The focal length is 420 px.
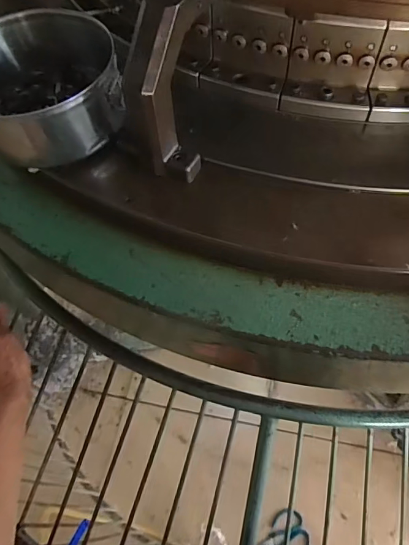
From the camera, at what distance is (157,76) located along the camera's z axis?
30.4cm

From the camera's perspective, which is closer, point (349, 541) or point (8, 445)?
point (8, 445)

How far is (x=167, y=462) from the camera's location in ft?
4.984

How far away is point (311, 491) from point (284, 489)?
3.47 inches

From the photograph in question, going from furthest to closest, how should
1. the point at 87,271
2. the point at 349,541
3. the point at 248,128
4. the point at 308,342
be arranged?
the point at 349,541, the point at 248,128, the point at 87,271, the point at 308,342

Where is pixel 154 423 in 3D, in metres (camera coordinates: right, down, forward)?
(-0.168, 0.517, 1.615)

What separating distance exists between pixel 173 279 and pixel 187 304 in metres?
0.028

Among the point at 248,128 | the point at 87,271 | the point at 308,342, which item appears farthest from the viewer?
the point at 248,128

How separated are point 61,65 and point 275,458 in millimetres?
1452

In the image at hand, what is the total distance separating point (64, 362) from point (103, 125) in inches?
54.22

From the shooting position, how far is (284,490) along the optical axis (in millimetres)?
1494

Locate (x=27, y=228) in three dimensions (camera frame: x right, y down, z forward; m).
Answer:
(-0.164, -0.045, 0.407)

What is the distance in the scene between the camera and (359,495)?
1.461m

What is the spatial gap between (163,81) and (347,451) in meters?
1.506

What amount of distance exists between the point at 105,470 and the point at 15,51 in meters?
1.410

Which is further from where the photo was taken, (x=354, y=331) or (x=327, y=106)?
(x=327, y=106)

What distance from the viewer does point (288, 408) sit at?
0.484 meters

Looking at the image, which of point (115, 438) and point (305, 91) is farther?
point (115, 438)

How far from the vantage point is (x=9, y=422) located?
550mm

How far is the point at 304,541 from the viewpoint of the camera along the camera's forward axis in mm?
1382

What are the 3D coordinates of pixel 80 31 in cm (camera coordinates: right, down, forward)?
(-12.2, -23.8, 39.1)

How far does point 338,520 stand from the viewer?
1.451m

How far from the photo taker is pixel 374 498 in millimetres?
1445
